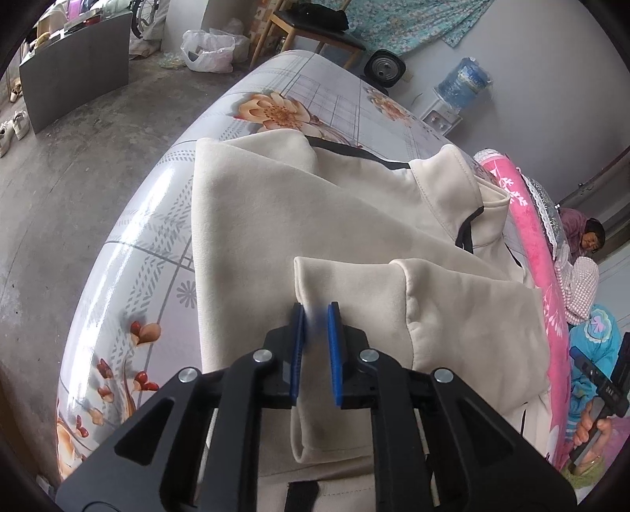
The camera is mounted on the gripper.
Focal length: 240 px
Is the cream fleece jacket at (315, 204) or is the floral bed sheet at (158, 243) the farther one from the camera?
The cream fleece jacket.

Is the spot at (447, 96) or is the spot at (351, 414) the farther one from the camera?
The spot at (447, 96).

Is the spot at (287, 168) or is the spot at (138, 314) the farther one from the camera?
The spot at (287, 168).

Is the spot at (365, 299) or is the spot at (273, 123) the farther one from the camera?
The spot at (273, 123).

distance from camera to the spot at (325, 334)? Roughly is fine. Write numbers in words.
One hundred seventeen millimetres.

